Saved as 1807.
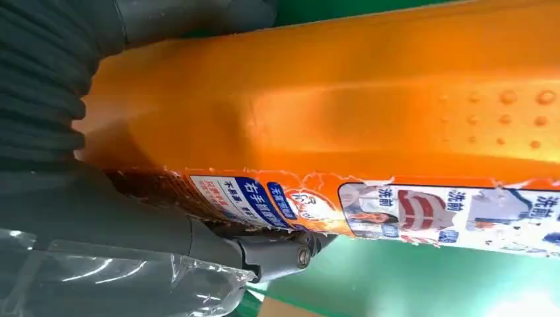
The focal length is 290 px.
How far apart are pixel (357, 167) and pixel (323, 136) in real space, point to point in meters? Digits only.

0.012

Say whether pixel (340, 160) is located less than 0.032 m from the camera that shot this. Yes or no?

no

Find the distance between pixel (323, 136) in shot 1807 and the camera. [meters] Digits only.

0.074

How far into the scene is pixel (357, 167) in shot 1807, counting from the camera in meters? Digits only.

0.074

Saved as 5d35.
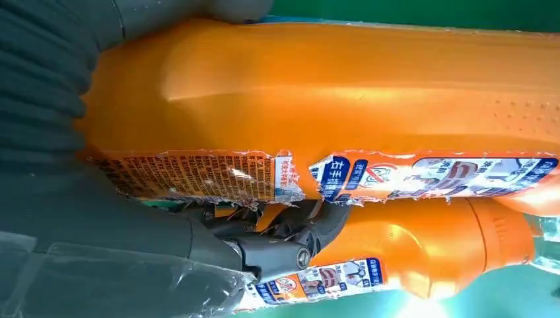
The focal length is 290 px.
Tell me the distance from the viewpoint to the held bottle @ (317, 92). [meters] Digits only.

0.088

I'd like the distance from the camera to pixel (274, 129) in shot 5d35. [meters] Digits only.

0.092

